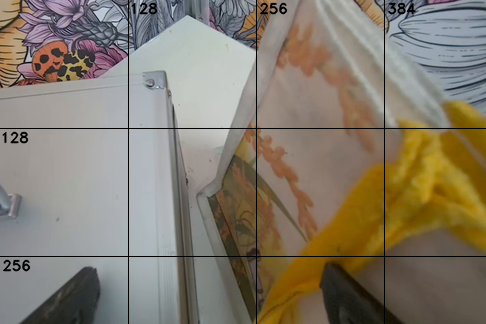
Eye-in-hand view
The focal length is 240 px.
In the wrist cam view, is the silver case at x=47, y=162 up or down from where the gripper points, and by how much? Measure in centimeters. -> 2.1 cm up.
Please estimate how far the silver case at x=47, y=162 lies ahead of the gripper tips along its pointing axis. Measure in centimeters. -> 5.3 cm.
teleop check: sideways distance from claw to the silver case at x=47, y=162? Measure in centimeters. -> 9.3 cm left.
